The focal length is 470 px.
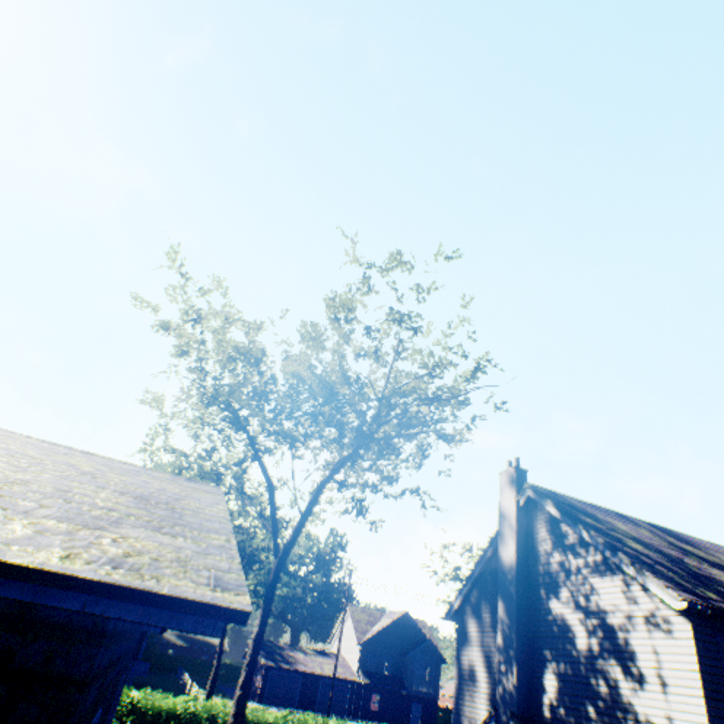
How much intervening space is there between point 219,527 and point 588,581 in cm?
1370

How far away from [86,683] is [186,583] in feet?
4.27

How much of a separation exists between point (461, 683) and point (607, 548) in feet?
29.0

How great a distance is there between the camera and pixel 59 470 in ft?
14.8

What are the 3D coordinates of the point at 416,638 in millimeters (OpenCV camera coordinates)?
(6429, 32606, 51885)

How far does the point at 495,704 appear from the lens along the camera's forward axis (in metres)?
15.1

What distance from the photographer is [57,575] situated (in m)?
1.70

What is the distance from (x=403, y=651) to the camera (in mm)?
50349

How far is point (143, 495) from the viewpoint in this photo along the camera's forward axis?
14.6 ft

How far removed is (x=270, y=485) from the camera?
23051mm

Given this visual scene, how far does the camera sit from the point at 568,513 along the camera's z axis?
14.8 metres

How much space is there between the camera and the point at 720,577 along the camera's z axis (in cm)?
1388

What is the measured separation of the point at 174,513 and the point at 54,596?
7.30ft

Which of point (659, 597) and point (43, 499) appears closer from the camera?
point (43, 499)

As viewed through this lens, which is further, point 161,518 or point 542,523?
point 542,523

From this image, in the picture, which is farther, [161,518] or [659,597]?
[659,597]

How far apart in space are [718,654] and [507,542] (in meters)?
7.01

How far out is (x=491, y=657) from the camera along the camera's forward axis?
52.8ft

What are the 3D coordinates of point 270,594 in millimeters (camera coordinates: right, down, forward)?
(-4380, 11321, 21530)

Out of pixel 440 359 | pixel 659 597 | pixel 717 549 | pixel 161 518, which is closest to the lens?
pixel 161 518

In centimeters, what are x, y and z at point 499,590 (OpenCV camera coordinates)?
(497, 830, 1612)

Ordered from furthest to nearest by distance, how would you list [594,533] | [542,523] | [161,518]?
[542,523]
[594,533]
[161,518]

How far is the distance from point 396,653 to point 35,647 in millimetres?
57573
